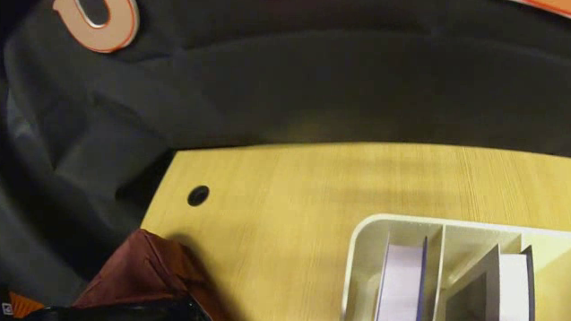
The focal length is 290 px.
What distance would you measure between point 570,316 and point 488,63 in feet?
1.143

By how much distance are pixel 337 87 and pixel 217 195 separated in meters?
0.346

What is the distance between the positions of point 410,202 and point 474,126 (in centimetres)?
19.0

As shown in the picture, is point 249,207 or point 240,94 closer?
point 240,94

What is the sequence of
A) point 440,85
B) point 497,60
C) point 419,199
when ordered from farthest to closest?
point 419,199
point 440,85
point 497,60

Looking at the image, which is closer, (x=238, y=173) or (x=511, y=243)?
(x=511, y=243)

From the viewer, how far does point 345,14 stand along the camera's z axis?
27.7cm

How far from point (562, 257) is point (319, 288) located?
13.68 inches

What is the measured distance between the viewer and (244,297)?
418 mm

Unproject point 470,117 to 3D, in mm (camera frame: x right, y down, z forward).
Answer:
(281, -95, 385)

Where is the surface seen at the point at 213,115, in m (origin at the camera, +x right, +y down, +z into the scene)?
(-0.137, -0.100, 0.525)

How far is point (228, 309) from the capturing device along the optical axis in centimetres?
40.9

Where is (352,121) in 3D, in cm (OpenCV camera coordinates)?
(11.1, -7.8, 48.0)

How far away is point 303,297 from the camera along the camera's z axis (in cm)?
38.9

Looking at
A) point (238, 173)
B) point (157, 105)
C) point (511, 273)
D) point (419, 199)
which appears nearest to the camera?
point (511, 273)

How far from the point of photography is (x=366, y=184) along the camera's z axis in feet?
1.649

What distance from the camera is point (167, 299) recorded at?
1.137 feet

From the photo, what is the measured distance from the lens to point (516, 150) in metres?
0.456

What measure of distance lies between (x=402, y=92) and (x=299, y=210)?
0.283m

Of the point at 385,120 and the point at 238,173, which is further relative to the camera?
the point at 238,173

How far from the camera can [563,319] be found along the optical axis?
0.144 meters

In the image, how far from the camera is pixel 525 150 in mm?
437

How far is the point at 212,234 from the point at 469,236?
44.4cm
